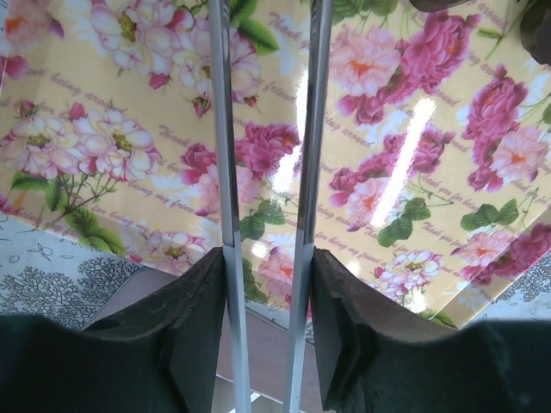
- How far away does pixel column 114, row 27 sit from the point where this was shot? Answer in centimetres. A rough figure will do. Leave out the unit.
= 15
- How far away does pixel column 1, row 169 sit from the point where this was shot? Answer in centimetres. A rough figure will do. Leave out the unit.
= 17
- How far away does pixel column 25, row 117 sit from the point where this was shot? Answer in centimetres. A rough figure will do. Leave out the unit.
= 16
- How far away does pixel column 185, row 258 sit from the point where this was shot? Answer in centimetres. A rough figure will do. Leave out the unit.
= 21
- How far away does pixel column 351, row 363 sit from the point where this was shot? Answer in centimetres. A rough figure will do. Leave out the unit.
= 7
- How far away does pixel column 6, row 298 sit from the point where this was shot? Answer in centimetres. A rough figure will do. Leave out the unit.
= 22
